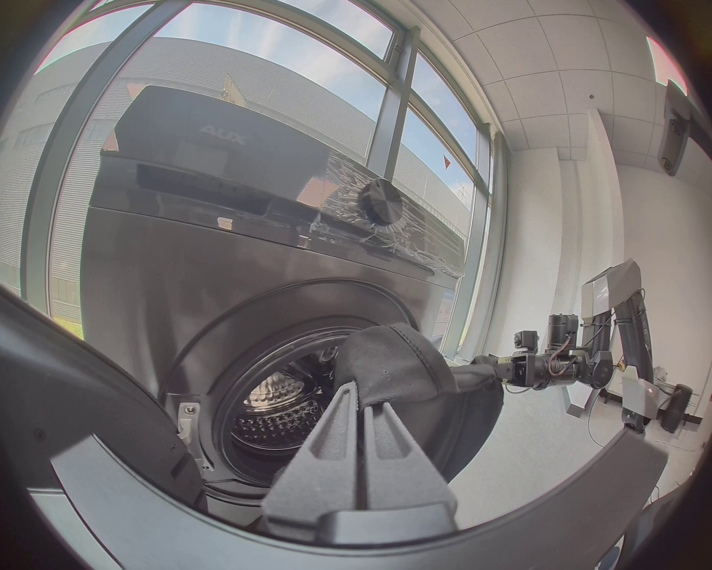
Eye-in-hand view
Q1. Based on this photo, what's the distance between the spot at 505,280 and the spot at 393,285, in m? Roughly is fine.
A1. About 2.42 m apart.

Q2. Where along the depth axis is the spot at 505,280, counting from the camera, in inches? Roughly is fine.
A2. Around 77 in.

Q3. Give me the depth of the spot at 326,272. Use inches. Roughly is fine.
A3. 8 in from the camera.

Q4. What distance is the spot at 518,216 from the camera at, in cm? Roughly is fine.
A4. Somewhere near 187 cm.

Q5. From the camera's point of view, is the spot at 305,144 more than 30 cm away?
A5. No

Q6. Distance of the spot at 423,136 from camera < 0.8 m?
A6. No

